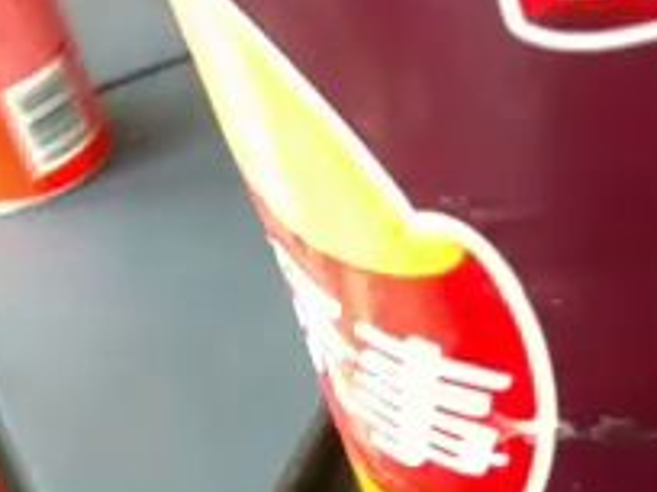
Question: Which one is farther, camera-wise: point column 95, row 207 or point column 275, row 326?
Answer: Point column 95, row 207.

Question: What's the straight distance from point column 95, row 207 over to point column 230, row 429? Use centimetres.
Answer: 12.2 centimetres.

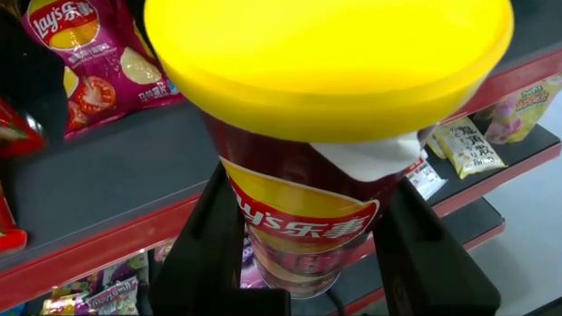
Question: Which one is farther, camera-wise: point column 103, row 79 or point column 558, row 245?
Answer: Point column 558, row 245.

Question: What's the straight distance from point column 79, row 297 over to point column 442, row 81? Use centimetres.
Answer: 83.4 centimetres.

